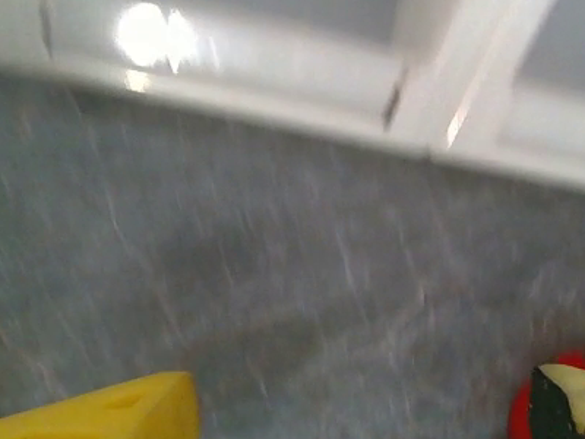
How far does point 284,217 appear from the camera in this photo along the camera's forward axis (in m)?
0.187

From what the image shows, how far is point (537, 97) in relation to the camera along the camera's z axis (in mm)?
151

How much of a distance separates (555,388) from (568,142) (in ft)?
0.341

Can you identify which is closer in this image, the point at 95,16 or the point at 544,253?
the point at 95,16

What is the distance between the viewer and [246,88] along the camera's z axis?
0.153 meters

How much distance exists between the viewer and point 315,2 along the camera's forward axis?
7.45 inches

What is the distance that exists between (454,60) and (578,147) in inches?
2.05

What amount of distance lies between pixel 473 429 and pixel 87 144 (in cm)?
15.5

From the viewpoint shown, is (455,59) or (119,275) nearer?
(455,59)

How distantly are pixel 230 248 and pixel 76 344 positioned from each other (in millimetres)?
52

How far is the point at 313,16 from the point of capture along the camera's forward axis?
0.189 meters

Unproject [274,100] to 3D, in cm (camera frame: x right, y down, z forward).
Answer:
(-0.5, -3.2, 15.5)

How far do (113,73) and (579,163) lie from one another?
0.135 m

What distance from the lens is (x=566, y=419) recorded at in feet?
0.242

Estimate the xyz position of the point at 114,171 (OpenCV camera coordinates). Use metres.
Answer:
(-0.054, -0.015, 0.181)

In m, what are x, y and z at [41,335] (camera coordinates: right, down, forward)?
(-0.072, 0.033, 0.176)

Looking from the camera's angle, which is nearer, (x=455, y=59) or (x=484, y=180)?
(x=455, y=59)

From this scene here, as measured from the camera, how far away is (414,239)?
0.193 m

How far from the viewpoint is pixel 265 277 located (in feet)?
0.608

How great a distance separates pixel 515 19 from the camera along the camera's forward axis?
0.428 ft

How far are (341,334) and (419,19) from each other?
0.101 metres
